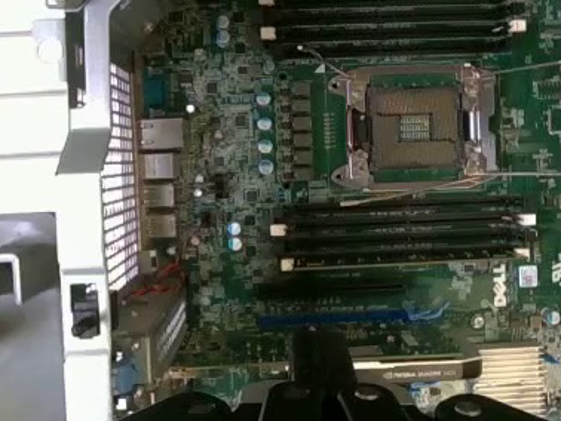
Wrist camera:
Compare the depth of the spot at pixel (x=480, y=15) and the spot at pixel (x=434, y=374); which is closer to the camera? The spot at pixel (x=434, y=374)
What's the z-distance of the spot at pixel (x=370, y=392) from the camera in meters? Around 0.113 m
Report the depth value at the spot at pixel (x=530, y=236). I need it in meters. Around 0.351 m
